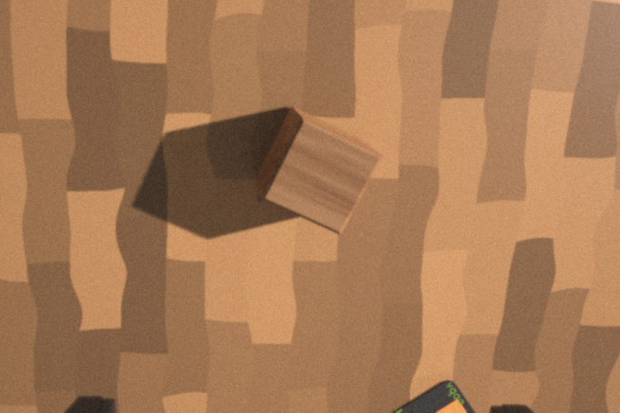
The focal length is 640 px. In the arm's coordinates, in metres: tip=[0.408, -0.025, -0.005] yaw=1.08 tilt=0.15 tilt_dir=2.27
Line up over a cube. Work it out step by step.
Cube: at (316, 171)
Spot straight below the gripper: (262, 234)
Gap right in the picture ≈ 0.011 m
Gap up in the picture ≈ 0.025 m
Picture right, in the arm's axes = (cos(yaw), sin(yaw)) = (cos(1.08), sin(1.08)) = (0.471, 0.882)
Picture up, in the arm's axes = (-sin(yaw), cos(yaw)) = (-0.882, 0.471)
Move = gap right × picture right + gap up × picture up = 0.011 × (0.471, 0.882) + 0.025 × (-0.882, 0.471) = (-0.017, 0.021) m
New position = tip + move = (0.408, -0.025) + (-0.017, 0.021) = (0.391, -0.004) m
Length of the move = √((-0.017)² + 0.021²) = 0.027 m
Lined up already (within 0.02 m)? 0.027 ≥ 0.02, so no
